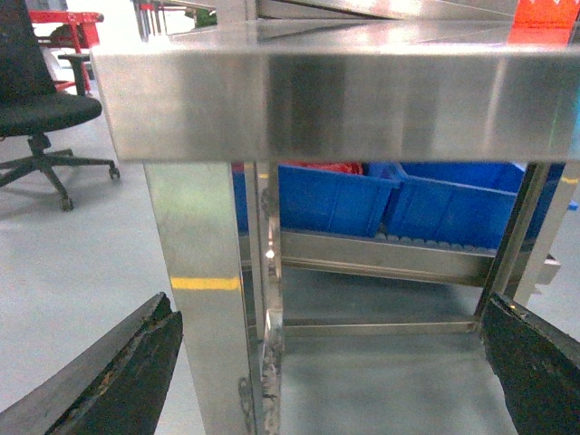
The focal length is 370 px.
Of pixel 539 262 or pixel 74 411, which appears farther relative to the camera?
pixel 539 262

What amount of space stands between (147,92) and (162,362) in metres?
0.10

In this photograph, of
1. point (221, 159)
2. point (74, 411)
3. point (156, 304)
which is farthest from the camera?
point (221, 159)

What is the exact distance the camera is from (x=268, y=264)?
783 mm

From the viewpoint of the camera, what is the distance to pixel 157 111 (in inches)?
5.47

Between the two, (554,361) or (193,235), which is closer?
(554,361)

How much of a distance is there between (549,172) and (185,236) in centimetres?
79.5

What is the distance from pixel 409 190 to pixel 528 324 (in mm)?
838

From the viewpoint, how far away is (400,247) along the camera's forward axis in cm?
90.4

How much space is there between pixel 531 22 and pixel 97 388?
42.4 cm

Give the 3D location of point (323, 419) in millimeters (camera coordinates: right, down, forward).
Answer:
(61, 441, 821)

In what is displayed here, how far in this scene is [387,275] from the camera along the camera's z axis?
0.96 m

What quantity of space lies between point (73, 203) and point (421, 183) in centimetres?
161.1

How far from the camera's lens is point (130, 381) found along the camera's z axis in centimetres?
7.5

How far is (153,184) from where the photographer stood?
0.15 metres

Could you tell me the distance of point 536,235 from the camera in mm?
758

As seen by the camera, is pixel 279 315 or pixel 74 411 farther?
pixel 279 315

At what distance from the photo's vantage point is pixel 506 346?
89mm

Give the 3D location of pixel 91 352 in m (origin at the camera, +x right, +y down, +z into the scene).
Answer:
(-0.041, 0.026, 0.074)

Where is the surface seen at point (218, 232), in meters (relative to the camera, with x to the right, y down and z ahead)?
(-0.034, 0.003, 0.162)

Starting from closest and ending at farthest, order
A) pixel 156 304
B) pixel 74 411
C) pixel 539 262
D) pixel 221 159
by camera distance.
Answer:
pixel 74 411 < pixel 156 304 < pixel 221 159 < pixel 539 262

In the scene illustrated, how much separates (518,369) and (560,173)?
2.510 feet

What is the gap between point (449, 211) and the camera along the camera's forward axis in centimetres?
92.5
